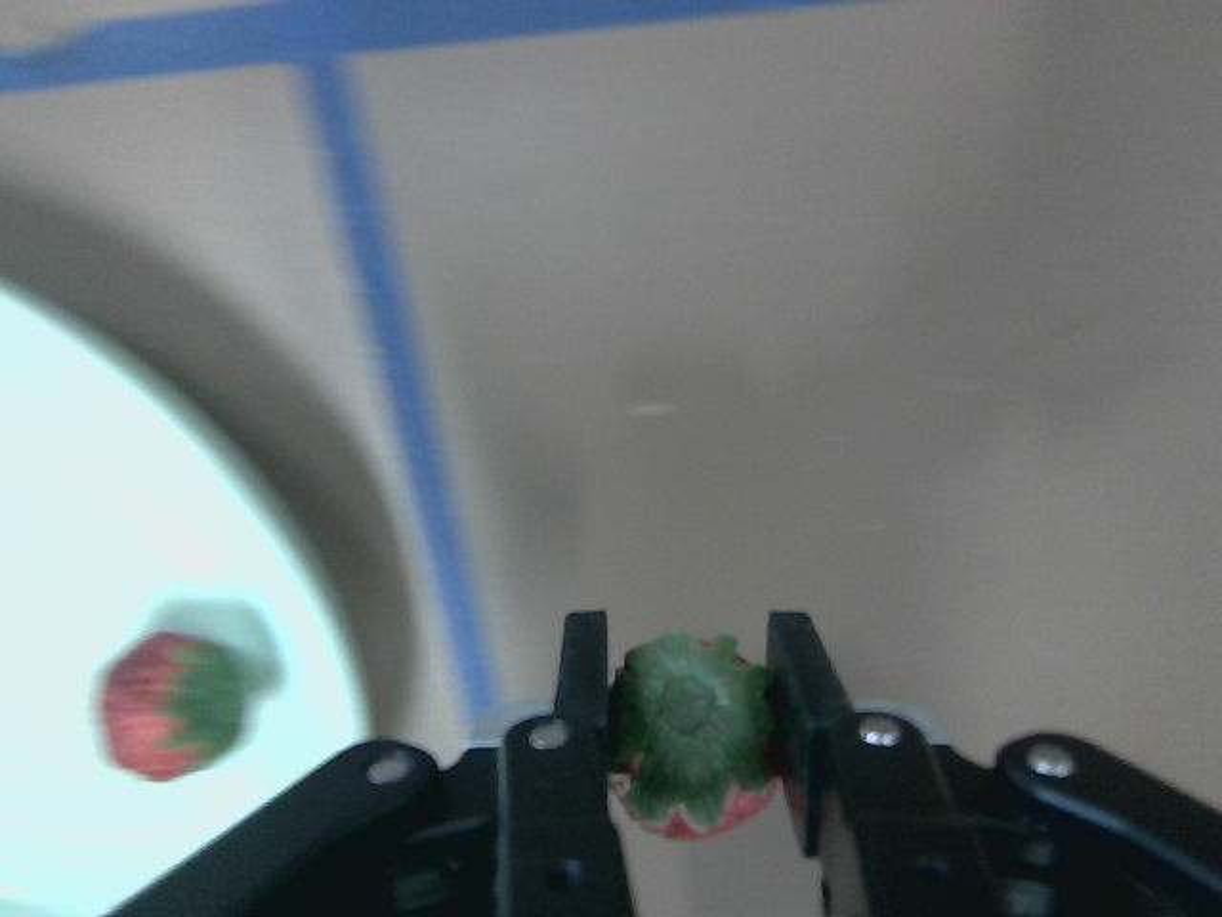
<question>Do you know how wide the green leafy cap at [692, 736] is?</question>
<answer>2.3 centimeters wide.</answer>
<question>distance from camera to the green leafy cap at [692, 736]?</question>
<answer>Estimated at 13.0 centimeters.</answer>
